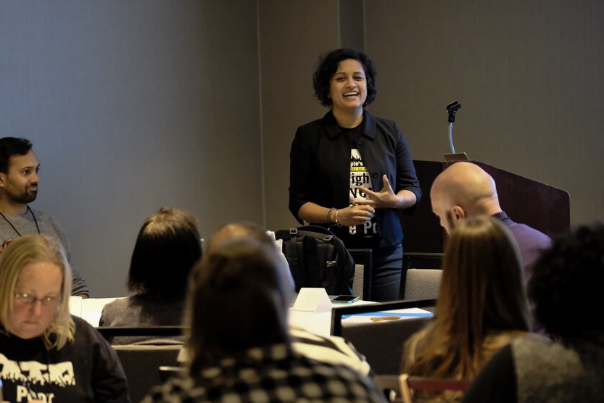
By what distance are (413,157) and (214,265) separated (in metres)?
12.6

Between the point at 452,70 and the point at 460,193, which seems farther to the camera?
the point at 452,70

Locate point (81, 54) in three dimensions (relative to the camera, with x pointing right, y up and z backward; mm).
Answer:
(-1571, 1046, -13142)

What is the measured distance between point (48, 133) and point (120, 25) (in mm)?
1445

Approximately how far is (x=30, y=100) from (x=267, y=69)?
3.98 m

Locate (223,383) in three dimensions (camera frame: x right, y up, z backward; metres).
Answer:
(-0.12, -0.28, -2.80)

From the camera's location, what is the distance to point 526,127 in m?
14.3

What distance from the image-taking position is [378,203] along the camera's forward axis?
9.51m

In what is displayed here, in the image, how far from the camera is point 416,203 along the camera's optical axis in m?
9.98

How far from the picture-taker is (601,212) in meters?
13.8

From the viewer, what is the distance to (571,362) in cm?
326

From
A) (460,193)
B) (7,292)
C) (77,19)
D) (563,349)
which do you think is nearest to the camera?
(563,349)

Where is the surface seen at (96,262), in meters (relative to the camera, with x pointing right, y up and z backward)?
(-1.49, -0.44, -13.36)

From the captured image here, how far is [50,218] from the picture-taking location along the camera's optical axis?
11177mm

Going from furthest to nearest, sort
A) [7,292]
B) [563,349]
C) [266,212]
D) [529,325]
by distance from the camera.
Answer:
[266,212]
[7,292]
[529,325]
[563,349]

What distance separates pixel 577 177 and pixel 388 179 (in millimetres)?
4570

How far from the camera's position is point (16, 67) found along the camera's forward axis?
1222 centimetres

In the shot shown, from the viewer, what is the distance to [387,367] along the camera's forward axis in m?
6.48

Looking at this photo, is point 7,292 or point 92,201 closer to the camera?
point 7,292

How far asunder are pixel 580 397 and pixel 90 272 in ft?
33.6

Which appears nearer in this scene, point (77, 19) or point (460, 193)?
point (460, 193)

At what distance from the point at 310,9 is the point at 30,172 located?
5035 millimetres

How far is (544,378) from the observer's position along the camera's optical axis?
10.7 ft
